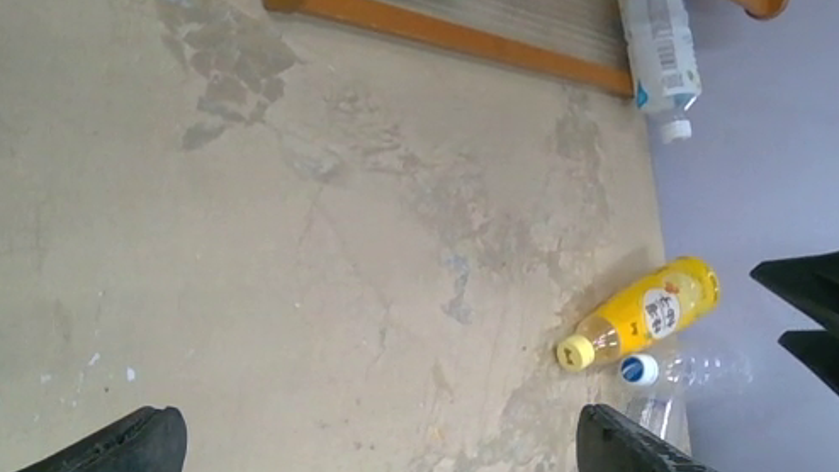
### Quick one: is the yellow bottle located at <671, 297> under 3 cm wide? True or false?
false

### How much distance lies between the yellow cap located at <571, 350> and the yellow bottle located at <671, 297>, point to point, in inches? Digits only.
5.1

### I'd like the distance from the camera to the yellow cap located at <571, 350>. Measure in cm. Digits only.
65.4

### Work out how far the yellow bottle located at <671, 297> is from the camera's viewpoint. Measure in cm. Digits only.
70.5

